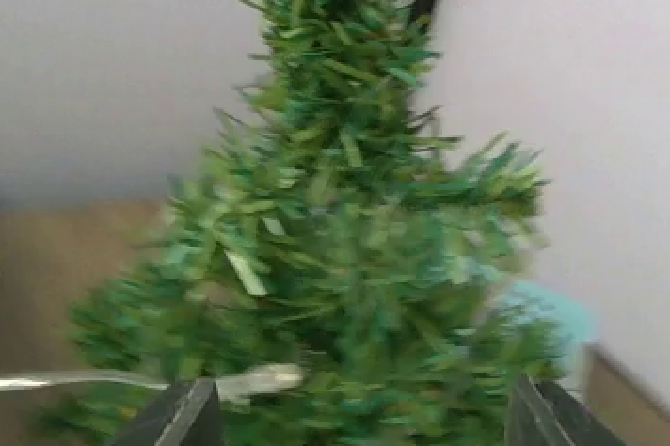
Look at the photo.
Operator: you're the gripper. is the tree located at x=332, y=243 less than 6 cm from your fingertips? Write 1 for yes and 0 for no.
Robot: 0
